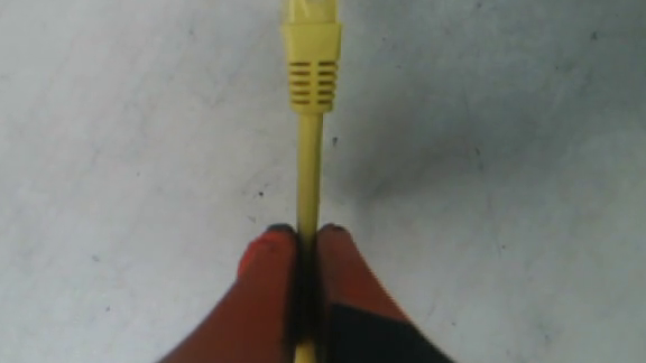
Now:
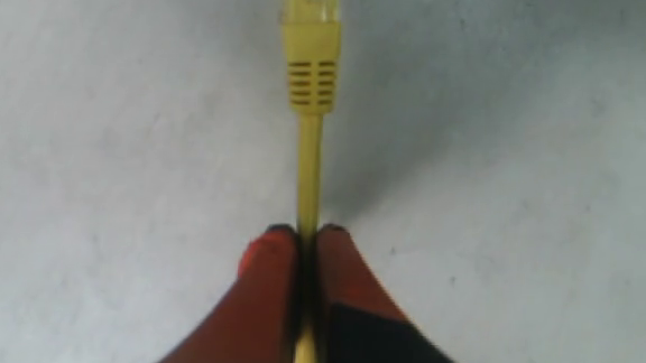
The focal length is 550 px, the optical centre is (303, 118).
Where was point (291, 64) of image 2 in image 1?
moved
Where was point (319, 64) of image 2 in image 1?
moved
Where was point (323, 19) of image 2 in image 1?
moved
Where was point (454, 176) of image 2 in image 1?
out of view
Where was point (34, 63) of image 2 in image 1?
out of view
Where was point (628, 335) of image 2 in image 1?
out of view
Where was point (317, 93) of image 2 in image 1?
moved
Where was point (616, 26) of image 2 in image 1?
out of view
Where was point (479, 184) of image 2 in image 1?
out of view
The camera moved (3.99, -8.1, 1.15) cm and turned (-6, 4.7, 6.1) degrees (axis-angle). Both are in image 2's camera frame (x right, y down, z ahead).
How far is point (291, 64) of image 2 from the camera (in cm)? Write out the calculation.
Match in image 1: it moved, so can't triangulate
Depth ≈ 10.2 cm
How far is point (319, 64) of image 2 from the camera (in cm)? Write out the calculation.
Match in image 1: it moved, so can't triangulate
Depth ≈ 10.2 cm
